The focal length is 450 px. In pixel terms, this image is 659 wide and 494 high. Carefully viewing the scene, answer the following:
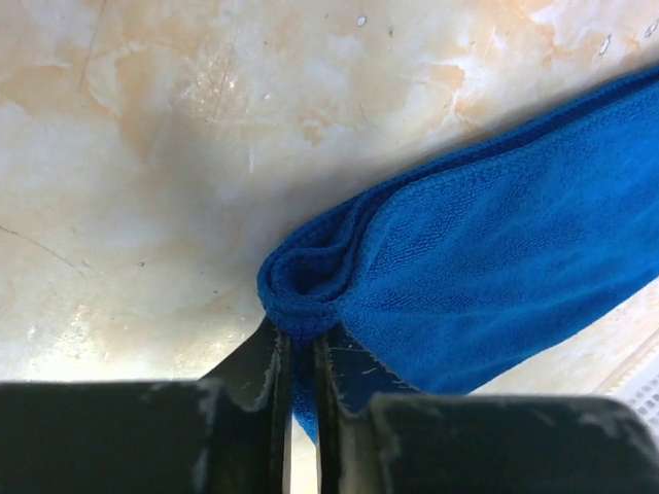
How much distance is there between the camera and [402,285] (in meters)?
0.163

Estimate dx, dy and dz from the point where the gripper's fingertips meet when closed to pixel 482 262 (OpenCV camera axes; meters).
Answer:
(0.070, -0.013, 0.033)

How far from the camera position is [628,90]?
17.5cm

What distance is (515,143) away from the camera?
15.7 cm

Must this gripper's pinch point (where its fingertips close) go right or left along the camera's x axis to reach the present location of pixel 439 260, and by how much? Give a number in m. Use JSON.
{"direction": "right", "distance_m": 0.049}

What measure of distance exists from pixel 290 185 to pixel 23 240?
66mm

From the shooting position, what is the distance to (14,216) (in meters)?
0.090

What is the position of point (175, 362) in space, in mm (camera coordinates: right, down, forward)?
(-50, 37, 141)

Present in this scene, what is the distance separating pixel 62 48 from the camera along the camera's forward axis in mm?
78

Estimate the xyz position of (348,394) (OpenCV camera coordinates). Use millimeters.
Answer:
(3, 24, 71)

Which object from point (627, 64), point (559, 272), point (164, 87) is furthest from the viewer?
point (559, 272)

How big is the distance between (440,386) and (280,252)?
0.129 m

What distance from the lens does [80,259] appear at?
0.339ft

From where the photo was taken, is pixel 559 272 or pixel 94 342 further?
pixel 559 272

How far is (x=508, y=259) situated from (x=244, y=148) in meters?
0.128

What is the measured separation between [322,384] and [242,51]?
0.232ft

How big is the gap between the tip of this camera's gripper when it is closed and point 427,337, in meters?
0.068

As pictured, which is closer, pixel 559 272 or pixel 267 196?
pixel 267 196

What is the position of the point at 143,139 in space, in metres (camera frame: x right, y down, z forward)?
(-0.041, -0.024, 0.095)

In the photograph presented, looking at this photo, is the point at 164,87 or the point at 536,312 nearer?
the point at 164,87

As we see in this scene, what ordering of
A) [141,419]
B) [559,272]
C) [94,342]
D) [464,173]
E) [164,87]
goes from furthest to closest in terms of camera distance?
[559,272], [464,173], [94,342], [164,87], [141,419]

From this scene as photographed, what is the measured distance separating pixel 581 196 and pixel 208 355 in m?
0.162

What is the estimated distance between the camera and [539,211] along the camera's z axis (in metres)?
0.181

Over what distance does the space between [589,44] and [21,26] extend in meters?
0.165

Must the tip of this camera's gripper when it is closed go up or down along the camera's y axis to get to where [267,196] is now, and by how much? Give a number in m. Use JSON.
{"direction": "up", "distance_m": 0.033}

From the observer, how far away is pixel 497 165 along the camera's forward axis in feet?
0.502

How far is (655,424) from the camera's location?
19.45 inches
